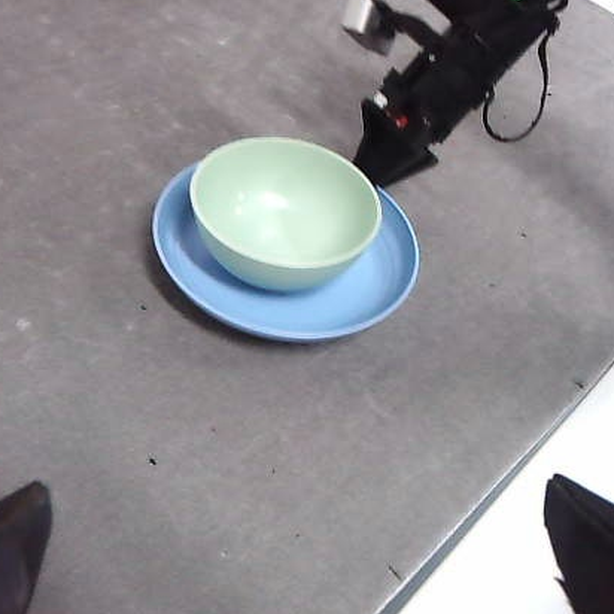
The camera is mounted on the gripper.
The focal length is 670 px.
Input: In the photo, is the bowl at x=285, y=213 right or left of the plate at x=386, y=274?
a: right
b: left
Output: b
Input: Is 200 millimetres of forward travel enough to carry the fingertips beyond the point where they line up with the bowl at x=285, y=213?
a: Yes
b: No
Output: b
